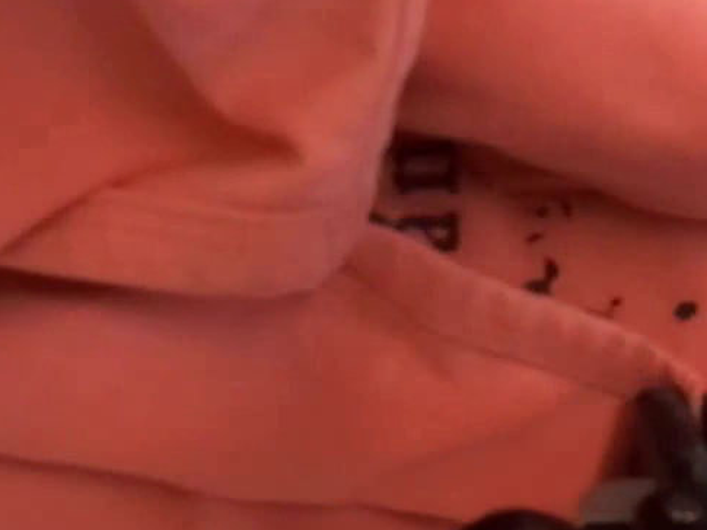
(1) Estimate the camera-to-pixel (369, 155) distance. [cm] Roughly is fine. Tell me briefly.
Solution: Pixel (369, 155) sits about 15 centimetres away.
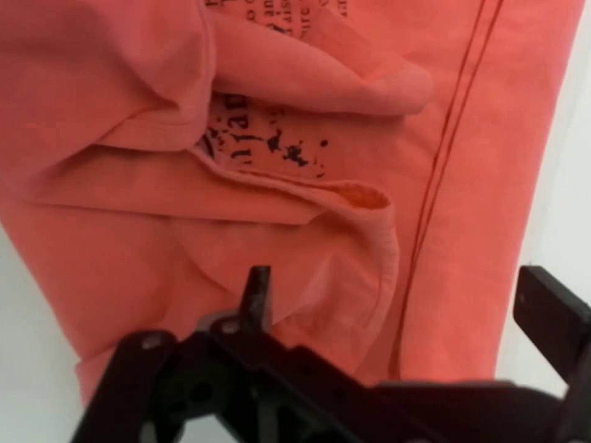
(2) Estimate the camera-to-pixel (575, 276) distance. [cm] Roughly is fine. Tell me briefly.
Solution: Pixel (575, 276) sits about 25 centimetres away.
